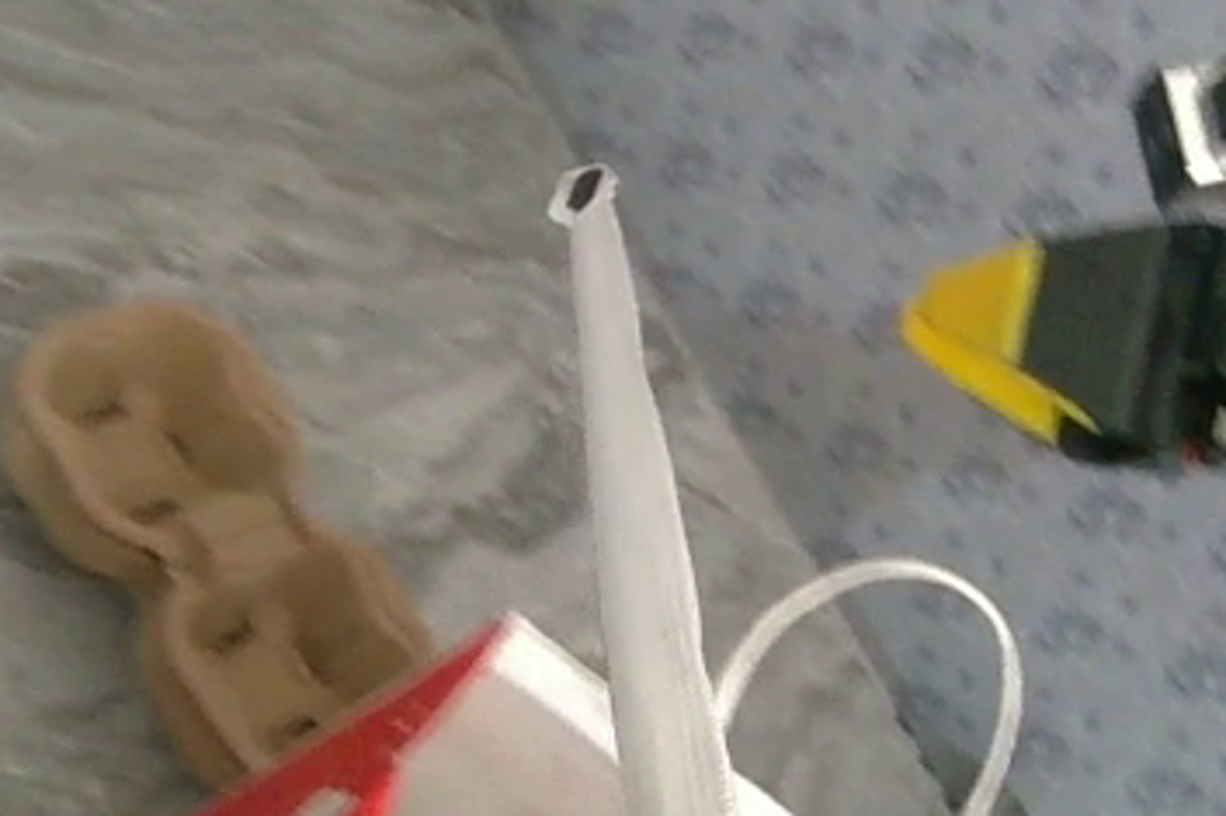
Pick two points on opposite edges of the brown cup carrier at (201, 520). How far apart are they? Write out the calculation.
True size ≈ 8.9 cm
Edges: (108, 578), (297, 461)
Size in the image = √((297 − 108)² + (578 − 461)²) = 222 px
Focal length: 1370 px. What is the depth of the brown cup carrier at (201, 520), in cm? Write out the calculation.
Distance = focal length × true size / size in the image = 1370 × 8.9 / 222 = 54.9 cm
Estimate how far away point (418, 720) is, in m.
0.339
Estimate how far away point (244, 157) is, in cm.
73.5
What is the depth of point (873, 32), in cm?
86.1
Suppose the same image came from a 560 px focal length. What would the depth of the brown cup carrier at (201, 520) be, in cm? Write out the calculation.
Distance = focal length × true size / size in the image = 560 × 8.9 / 222 = 22.5 cm
